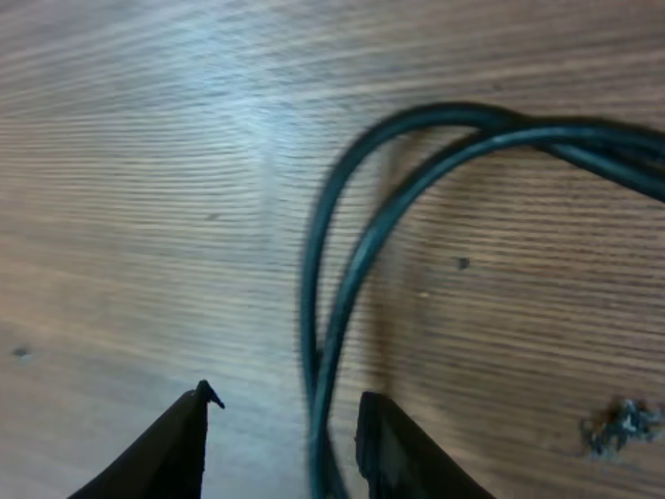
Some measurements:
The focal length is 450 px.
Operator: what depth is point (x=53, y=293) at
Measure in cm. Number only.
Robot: 19
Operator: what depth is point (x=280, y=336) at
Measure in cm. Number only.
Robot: 15
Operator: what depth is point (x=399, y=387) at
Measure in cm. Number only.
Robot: 14
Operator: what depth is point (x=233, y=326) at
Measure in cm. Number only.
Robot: 16
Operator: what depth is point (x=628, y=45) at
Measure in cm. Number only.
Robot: 10
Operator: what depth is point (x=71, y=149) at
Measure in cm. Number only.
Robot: 16
